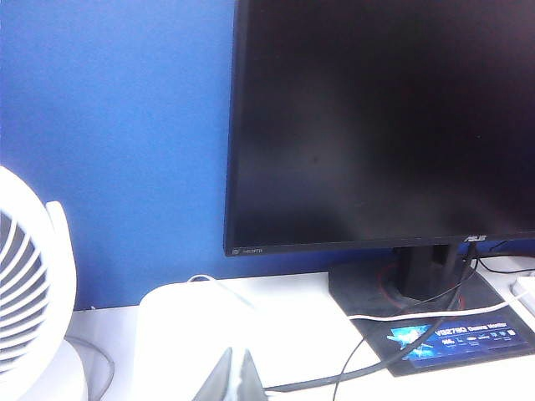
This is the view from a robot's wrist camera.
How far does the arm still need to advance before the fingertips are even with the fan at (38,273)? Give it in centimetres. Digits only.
15.9
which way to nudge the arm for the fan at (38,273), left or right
left
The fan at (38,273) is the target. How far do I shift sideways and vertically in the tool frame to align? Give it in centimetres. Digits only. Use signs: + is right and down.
(-17.1, 10.8)
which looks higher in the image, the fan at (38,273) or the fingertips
the fan at (38,273)
